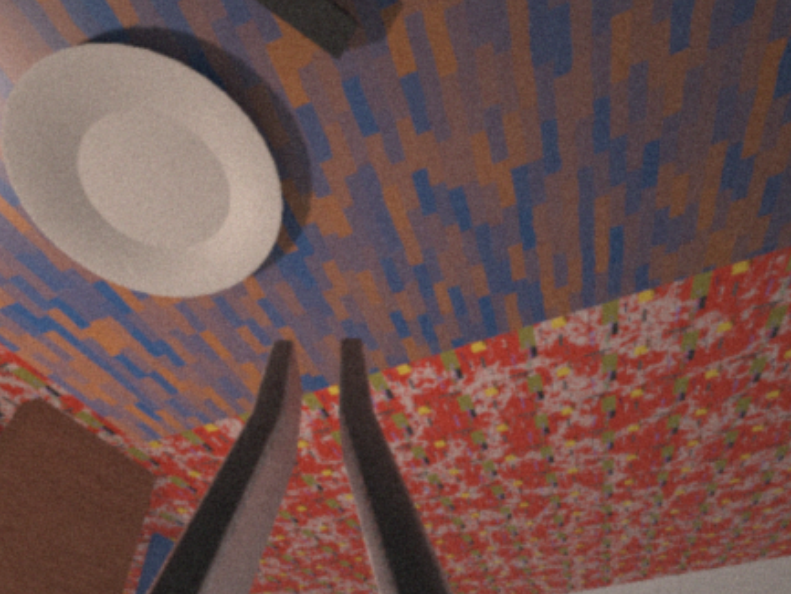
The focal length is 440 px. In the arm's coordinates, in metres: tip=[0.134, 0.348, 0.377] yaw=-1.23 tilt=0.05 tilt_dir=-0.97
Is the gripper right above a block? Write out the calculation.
Block: pixel (309, 13)
Spot straight below the gripper: (319, 62)
Offset right in the picture ~ -0.004 m
Offset up in the picture ~ 0.033 m
Picture right, in the arm's axes = (cos(yaw), sin(yaw)) = (cos(-1.23), sin(-1.23)) = (0.334, -0.942)
Picture up, in the arm's axes = (-sin(yaw), cos(yaw)) = (0.942, 0.334)
Move = offset right * picture right + offset up * picture up = -0.004 * (0.334, -0.942) + 0.033 * (0.942, 0.334) = (0.030, 0.015) m
New position = tip + move = (0.134, 0.348) + (0.030, 0.015) = (0.164, 0.363) m
Length of the move = sqrt(0.030**2 + 0.015**2) = 0.034 m
Lined up (within 0.02 m)? 0.034 >= 0.02, so no
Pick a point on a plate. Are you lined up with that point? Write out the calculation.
Plate: pixel (141, 170)
Spot straight below the gripper: (319, 62)
Offset right in the picture ~ -0.157 m
Offset up in the picture ~ -0.072 m
Picture right, in the arm's axes = (cos(yaw), sin(yaw)) = (cos(-1.23), sin(-1.23)) = (0.334, -0.942)
Picture up, in the arm's axes = (-sin(yaw), cos(yaw)) = (0.942, 0.334)
Move = offset right * picture right + offset up * picture up = -0.157 * (0.334, -0.942) + (-0.072) * (0.942, 0.334) = (-0.120, 0.124) m
New position = tip + move = (0.134, 0.348) + (-0.120, 0.124) = (0.014, 0.472) m
Length of the move = sqrt((-0.120)**2 + 0.124**2) = 0.173 m
Lined up (within 0.02 m)? 0.173 >= 0.02, so no
